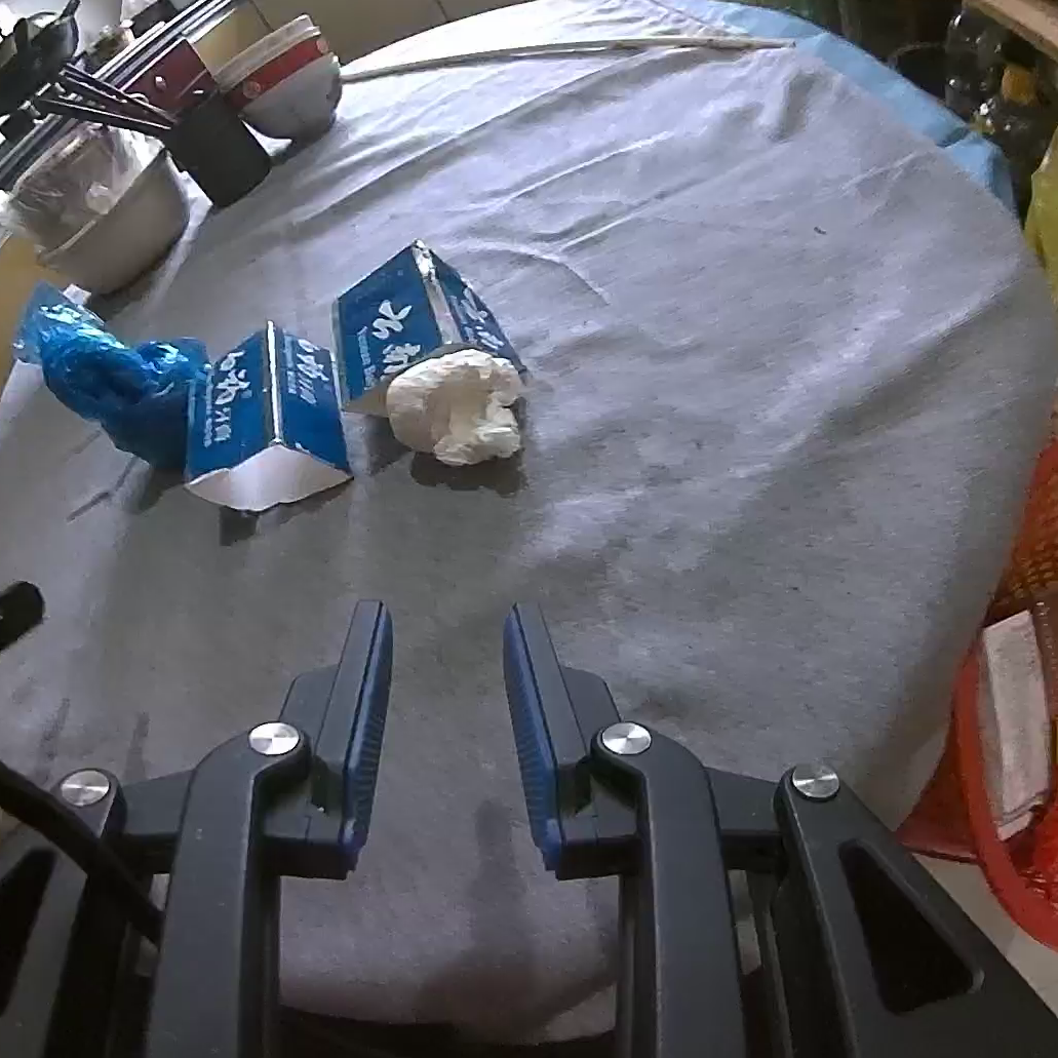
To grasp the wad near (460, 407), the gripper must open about 55 mm.
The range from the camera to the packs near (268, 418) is 272 mm.
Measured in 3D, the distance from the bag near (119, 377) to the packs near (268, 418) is 106 mm.
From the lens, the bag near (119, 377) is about 308 mm away.
